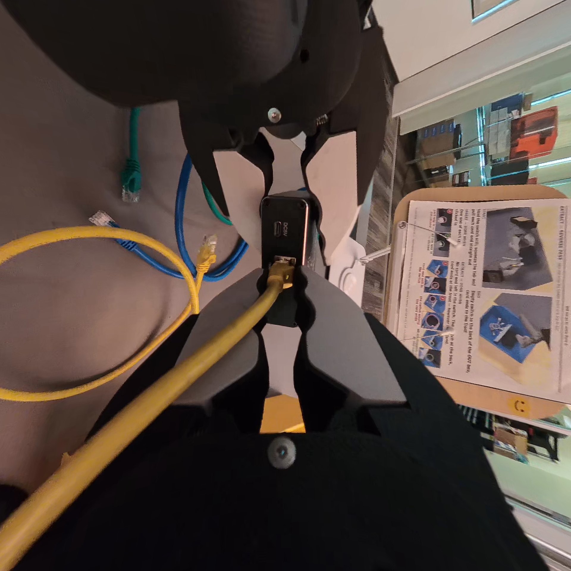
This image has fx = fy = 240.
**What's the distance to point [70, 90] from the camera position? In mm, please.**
194

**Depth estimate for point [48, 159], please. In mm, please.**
186

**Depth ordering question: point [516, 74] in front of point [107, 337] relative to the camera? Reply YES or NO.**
NO.

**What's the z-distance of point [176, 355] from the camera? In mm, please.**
77

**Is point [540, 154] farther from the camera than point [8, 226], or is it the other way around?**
point [540, 154]

